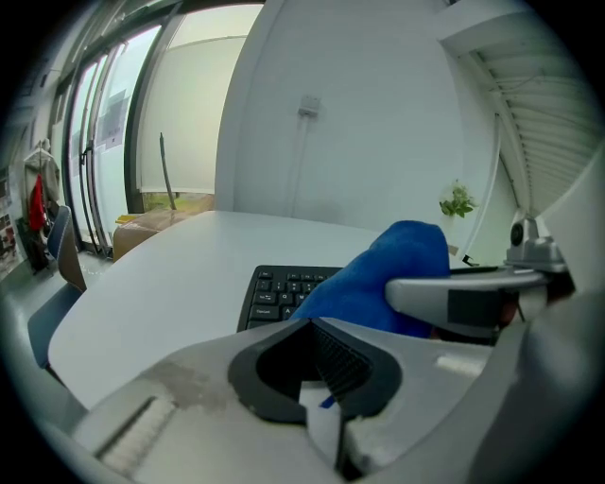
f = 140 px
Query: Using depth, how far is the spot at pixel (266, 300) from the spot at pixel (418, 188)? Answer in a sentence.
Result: The 3D distance between the spot at pixel (266, 300) and the spot at pixel (418, 188) comes to 1003 mm.
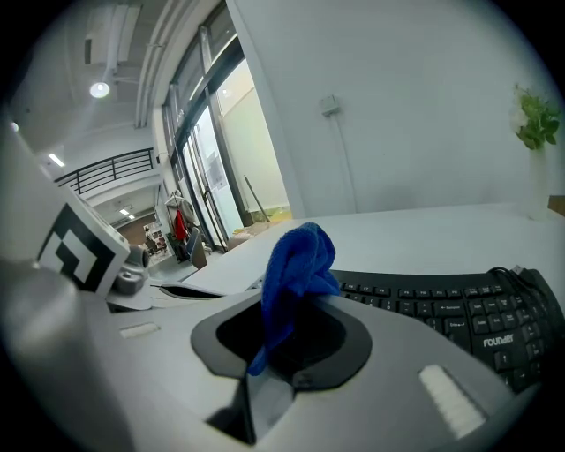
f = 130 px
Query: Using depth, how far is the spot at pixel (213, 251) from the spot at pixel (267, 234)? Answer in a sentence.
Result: The 3D distance between the spot at pixel (213, 251) and the spot at pixel (267, 234) comes to 2623 mm.
